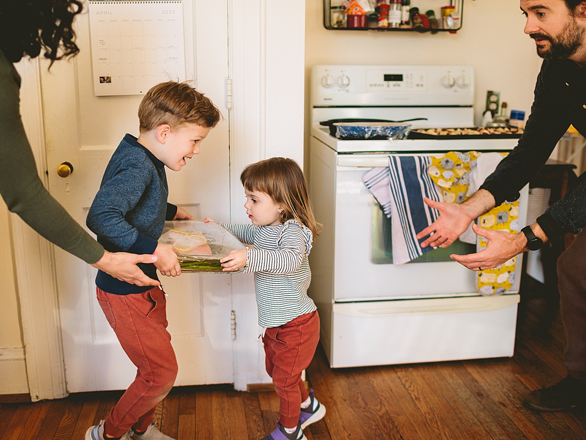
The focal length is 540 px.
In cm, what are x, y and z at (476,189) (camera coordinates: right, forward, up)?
(69, 205, 11)

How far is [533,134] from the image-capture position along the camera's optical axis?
174 cm

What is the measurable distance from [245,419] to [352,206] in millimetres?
851

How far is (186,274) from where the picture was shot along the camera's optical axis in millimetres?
1917

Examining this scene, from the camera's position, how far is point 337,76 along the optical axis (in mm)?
2605

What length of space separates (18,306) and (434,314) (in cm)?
157

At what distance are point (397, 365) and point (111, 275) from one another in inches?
56.4

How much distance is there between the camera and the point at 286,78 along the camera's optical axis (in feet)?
5.90

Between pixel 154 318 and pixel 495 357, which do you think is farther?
pixel 495 357

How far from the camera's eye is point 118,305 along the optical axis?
1449 millimetres

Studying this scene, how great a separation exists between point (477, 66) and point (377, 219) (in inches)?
50.8

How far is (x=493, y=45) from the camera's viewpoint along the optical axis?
286 cm

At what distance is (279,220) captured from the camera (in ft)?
5.29

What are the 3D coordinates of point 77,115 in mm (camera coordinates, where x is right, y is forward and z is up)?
(-698, 1747, 337)

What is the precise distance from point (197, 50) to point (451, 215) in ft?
3.20

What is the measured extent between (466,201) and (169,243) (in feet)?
3.22

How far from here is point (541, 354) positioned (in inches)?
92.3

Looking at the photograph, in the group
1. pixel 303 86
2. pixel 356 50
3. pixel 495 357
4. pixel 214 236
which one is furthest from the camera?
pixel 356 50

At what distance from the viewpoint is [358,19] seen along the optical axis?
2.57 m

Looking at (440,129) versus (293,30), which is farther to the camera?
(440,129)

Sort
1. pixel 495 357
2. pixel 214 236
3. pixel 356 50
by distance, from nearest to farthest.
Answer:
pixel 214 236, pixel 495 357, pixel 356 50

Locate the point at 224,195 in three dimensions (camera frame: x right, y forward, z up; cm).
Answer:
(-24, 188, 8)
